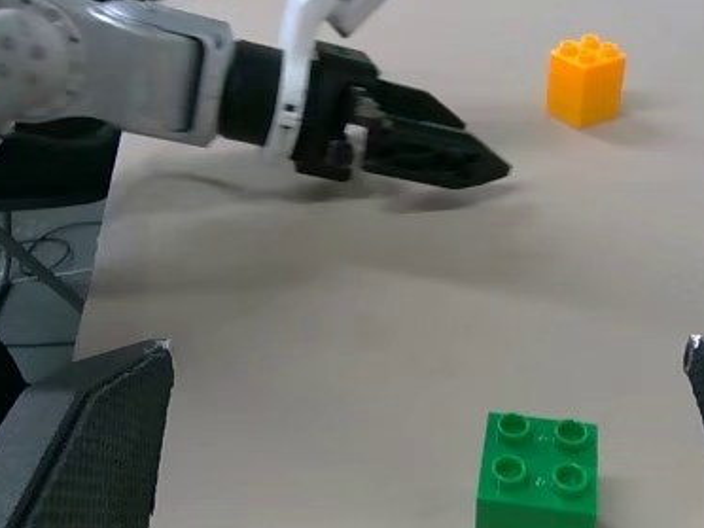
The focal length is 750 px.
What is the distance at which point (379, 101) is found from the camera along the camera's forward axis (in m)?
0.368

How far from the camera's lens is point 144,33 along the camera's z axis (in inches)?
12.95

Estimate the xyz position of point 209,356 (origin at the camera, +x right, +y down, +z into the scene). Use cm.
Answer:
(-5.6, 3.7, 29.5)

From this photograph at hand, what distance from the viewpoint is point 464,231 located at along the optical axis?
34.8cm

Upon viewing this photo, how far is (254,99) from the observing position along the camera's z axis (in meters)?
0.347

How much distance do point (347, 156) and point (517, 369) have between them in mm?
139

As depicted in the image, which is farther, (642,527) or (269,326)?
(269,326)

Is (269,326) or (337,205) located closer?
(269,326)

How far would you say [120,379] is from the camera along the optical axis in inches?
3.21

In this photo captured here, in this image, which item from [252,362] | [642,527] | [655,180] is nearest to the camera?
[642,527]

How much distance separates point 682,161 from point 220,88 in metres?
0.236

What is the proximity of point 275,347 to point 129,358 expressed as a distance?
20.9 cm

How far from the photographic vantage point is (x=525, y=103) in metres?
0.455

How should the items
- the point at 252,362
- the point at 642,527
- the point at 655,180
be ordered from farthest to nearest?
the point at 655,180 → the point at 252,362 → the point at 642,527

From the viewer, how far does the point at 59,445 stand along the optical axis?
68 millimetres

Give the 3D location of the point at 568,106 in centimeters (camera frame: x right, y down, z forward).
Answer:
(12.4, -8.9, 42.5)

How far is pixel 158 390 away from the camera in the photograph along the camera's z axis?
0.305ft

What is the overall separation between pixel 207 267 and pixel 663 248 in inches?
8.07

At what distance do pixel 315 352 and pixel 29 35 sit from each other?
0.176m

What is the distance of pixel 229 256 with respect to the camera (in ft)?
1.162

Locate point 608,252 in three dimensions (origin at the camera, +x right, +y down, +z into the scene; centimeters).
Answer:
(11.2, -0.5, 32.4)

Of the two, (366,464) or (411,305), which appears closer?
(366,464)

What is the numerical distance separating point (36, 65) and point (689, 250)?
0.946 ft
